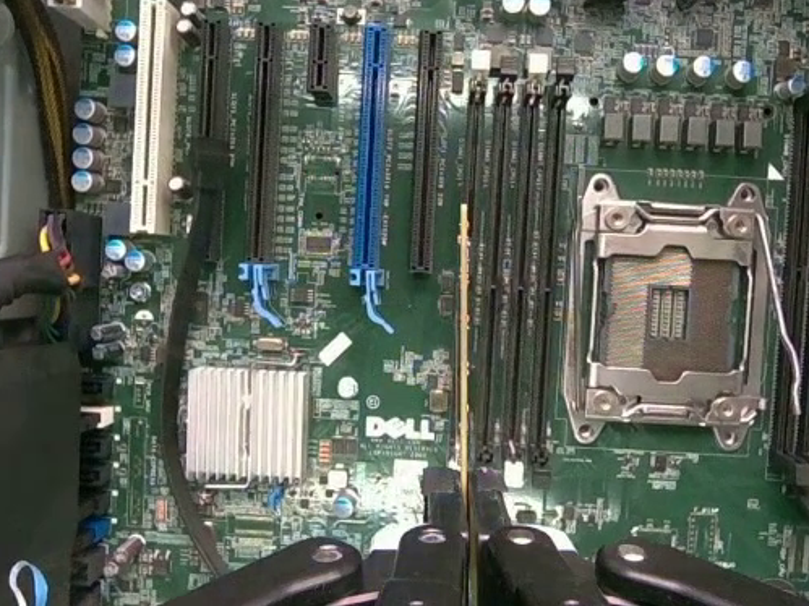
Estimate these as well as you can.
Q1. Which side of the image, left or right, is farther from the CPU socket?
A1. Left.

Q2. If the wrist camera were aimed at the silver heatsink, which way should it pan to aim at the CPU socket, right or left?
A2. Right.

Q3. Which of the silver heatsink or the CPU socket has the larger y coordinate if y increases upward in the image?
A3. The CPU socket.

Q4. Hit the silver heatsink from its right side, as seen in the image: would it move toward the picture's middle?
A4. No.

